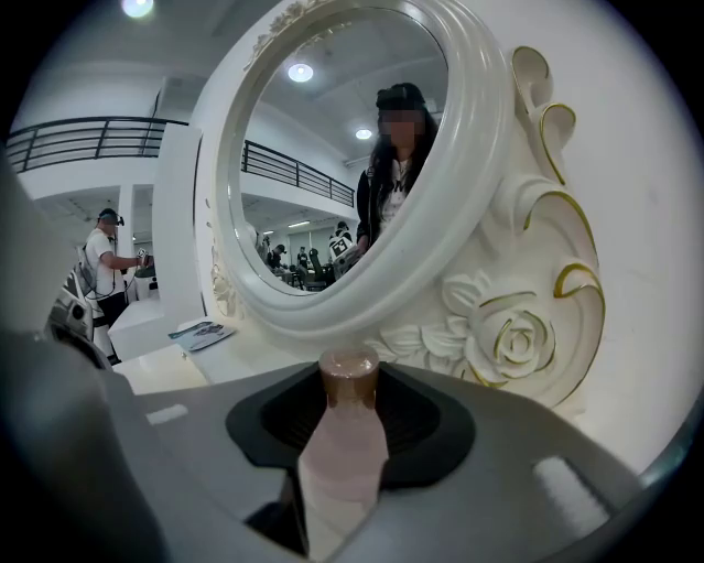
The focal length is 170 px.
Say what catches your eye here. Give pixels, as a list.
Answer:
- mirror [440, 220]
- small bottle [343, 452]

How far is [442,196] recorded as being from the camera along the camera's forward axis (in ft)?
0.290

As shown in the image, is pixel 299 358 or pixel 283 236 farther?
pixel 283 236

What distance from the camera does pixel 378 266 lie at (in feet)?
0.393

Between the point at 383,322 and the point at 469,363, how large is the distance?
0.073 m

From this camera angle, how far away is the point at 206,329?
0.298 m

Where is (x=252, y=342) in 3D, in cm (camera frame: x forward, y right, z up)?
(26.9, -18.1, -11.1)

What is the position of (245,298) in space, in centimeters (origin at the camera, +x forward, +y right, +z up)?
(25.1, -17.9, -2.8)

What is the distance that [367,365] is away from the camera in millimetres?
88

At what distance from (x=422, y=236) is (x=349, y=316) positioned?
3.36 inches

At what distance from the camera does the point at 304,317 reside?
172mm

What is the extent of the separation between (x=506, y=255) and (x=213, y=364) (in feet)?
1.190

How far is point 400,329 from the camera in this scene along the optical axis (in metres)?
0.131

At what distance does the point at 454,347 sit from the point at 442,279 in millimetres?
51

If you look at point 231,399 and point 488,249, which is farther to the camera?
point 488,249

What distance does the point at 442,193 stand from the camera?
0.088 meters

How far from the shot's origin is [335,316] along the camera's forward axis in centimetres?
14.8
